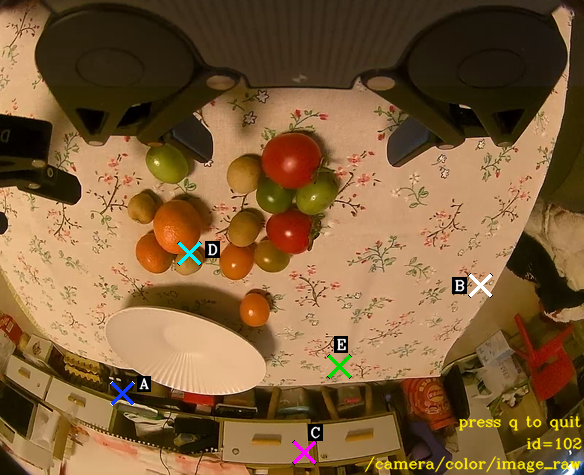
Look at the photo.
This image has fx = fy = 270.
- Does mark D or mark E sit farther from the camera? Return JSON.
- {"answer": "mark E"}
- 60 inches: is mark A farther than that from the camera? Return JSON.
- {"answer": false}
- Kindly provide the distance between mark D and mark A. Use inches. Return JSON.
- {"answer_in": 50.7}
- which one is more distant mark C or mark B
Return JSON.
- {"answer": "mark C"}
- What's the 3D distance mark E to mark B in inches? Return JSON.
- {"answer_in": 9.3}
